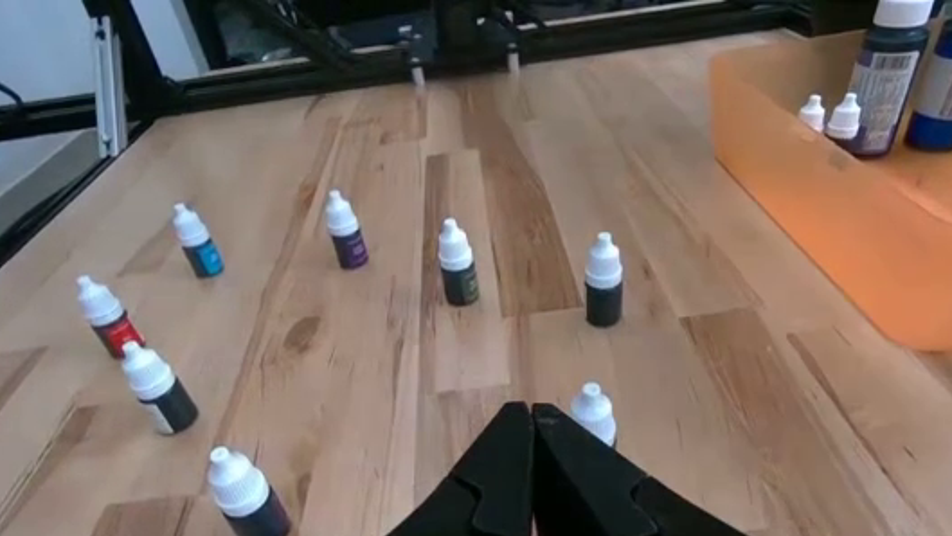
To aim straight at the orange tray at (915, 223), how far up or down in the gripper's own frame should the gripper travel? Roughly is fine. Spell it out.
Answer: up twelve millimetres
Side of the orange tray with respect to the end effector: left or right?
Answer: right
What direction, left or right, puts the gripper in line with the white-capped bottle at (155, 385)?
Answer: left
Estimate the distance between the camera and the orange tray. Roughly is fine. Spell it out.
Answer: two hundred thirty-five millimetres
Along the approach vector, what's the offset from the TCP to the white-capped bottle at (155, 385)? Roughly is fine. Spell it out.
Answer: one hundred thirty-seven millimetres
